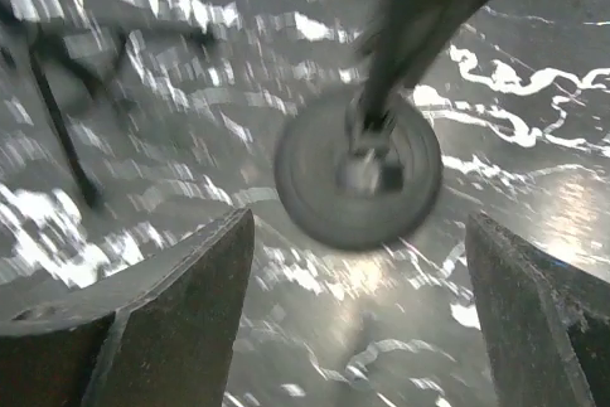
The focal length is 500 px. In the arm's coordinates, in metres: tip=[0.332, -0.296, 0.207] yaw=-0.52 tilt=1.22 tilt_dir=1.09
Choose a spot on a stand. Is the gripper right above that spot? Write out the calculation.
Stand: at (44, 45)
Going straight down, the gripper lands at: (391, 286)
Offset right in the picture ~ -0.221 m
Offset up in the picture ~ 0.144 m
Picture right, in the arm's axes = (cos(yaw), sin(yaw)) = (cos(-0.52), sin(-0.52)) = (0.868, -0.497)
Picture up, in the arm's axes = (-sin(yaw), cos(yaw)) = (0.497, 0.868)
Move = offset right * picture right + offset up * picture up = -0.221 * (0.868, -0.497) + 0.144 * (0.497, 0.868) = (-0.120, 0.235) m
Target = tip + move = (0.332, -0.296) + (-0.120, 0.235) = (0.212, -0.061) m
Distance to move = sqrt((-0.120)**2 + 0.235**2) = 0.264 m
Lined up (within 0.02 m)? 0.264 >= 0.02, so no
